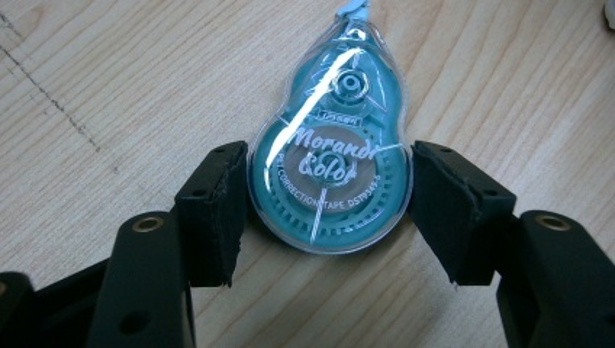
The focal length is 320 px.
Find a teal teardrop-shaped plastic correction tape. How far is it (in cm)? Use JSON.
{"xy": [329, 173], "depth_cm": 8.5}
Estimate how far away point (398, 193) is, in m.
0.088
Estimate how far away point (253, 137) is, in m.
0.111
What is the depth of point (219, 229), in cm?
7.0
